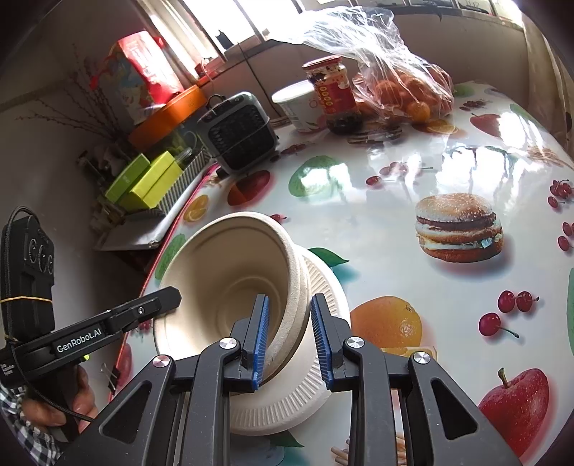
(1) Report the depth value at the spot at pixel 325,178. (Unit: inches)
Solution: 11.1 in
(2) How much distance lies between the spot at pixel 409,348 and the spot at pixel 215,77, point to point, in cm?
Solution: 79.0 cm
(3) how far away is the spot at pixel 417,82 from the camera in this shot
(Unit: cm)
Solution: 23.2 cm
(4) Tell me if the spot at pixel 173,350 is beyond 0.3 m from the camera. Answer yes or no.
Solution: no
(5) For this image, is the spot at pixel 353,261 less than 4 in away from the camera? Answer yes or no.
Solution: no
